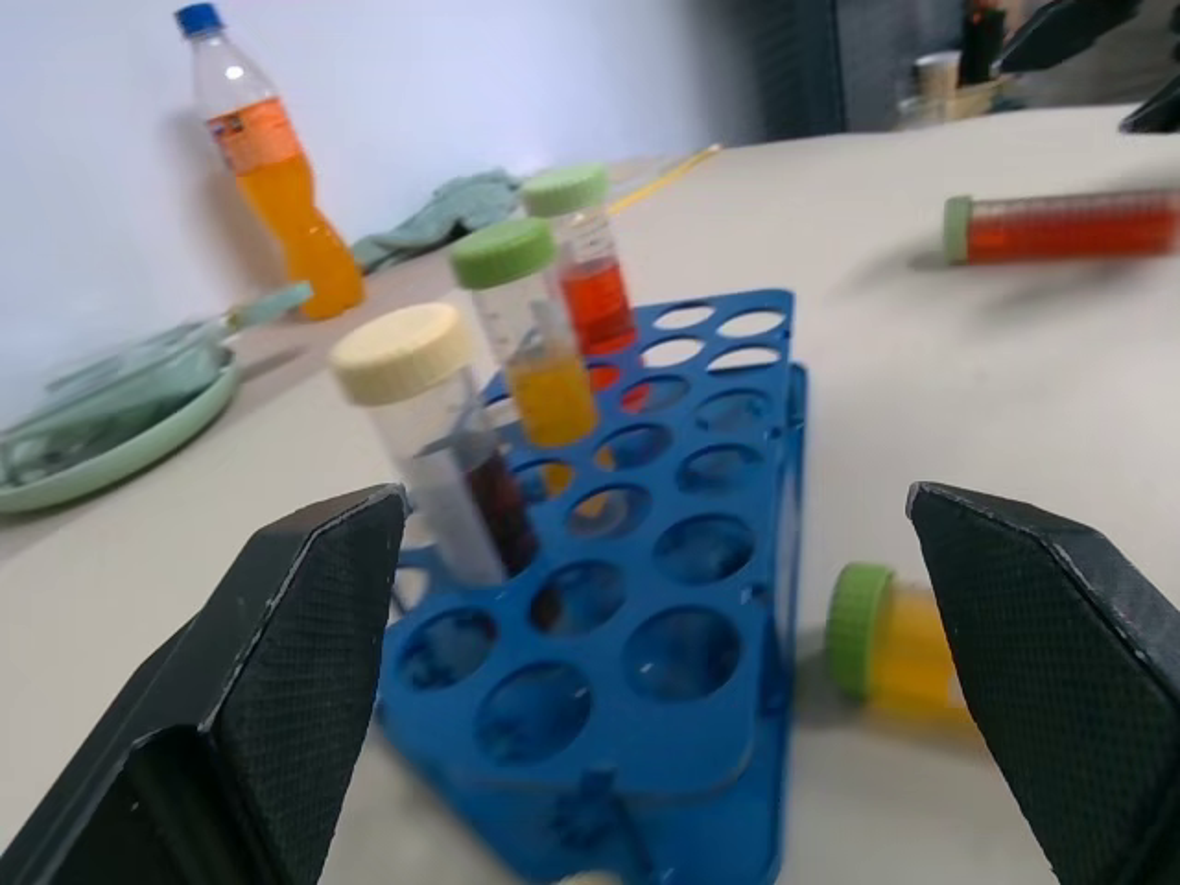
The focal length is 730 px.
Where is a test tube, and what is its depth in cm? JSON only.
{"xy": [399, 367], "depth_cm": 16.4}
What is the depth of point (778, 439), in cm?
22.6
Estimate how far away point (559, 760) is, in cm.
14.5
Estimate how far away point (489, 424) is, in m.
0.189
